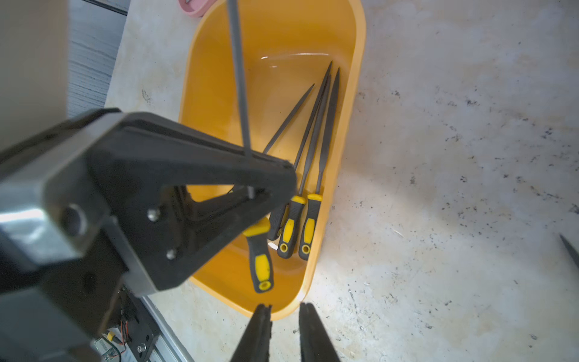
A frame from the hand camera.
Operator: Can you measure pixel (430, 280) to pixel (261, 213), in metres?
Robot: Around 0.159 metres.
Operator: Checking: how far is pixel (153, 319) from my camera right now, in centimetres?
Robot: Around 33.0 centimetres.
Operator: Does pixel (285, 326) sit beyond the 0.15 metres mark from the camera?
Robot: Yes.
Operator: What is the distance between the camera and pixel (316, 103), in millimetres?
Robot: Around 205 millimetres.
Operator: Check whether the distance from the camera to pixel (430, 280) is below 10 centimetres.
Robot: No.
